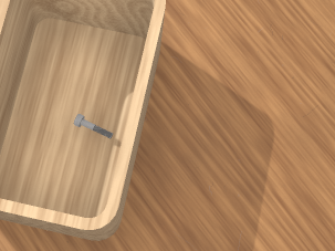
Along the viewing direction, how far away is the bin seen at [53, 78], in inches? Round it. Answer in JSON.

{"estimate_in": 17}

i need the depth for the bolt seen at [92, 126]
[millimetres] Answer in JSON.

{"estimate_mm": 419}

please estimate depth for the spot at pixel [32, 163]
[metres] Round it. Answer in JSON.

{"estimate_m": 0.41}

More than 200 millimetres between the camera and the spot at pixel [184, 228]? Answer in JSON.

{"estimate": true}

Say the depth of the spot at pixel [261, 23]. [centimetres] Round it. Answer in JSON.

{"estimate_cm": 46}

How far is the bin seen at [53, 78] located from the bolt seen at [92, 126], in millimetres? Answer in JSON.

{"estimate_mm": 53}

